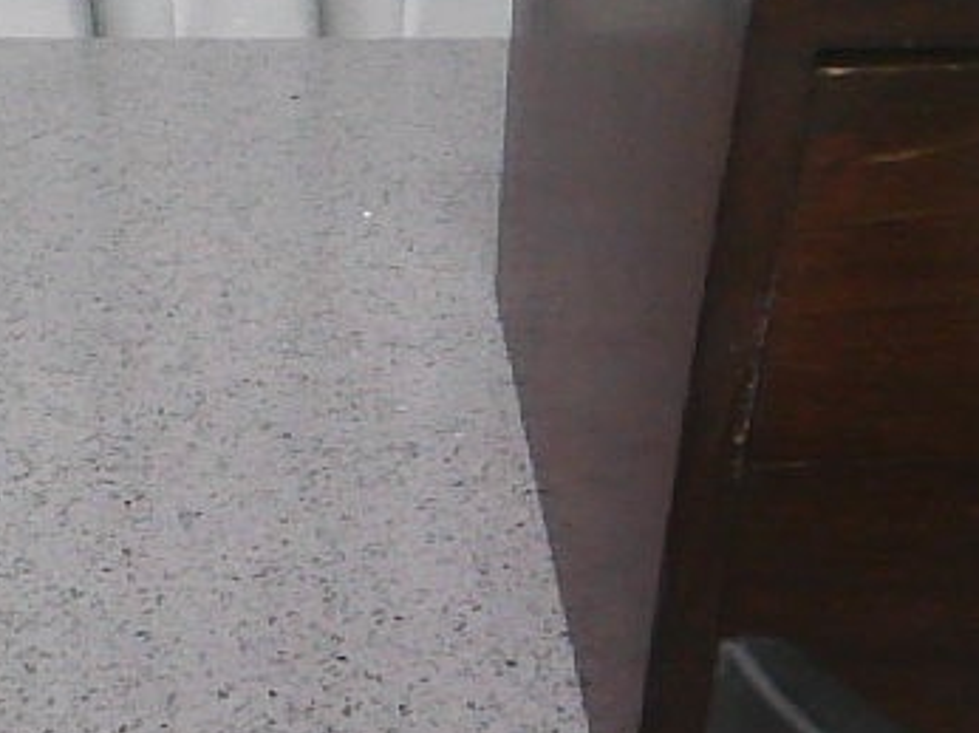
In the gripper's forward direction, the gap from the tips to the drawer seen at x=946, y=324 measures 12.9 cm.
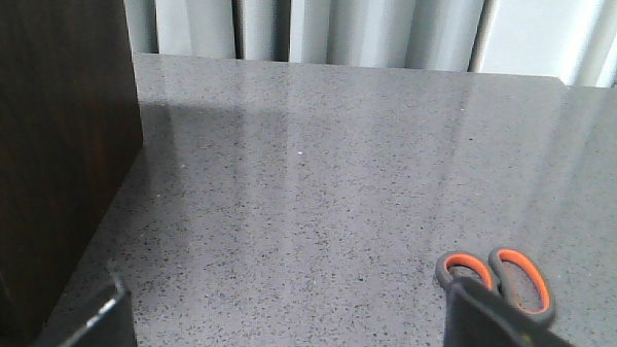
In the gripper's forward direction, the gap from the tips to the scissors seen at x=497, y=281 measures 21.5 cm.
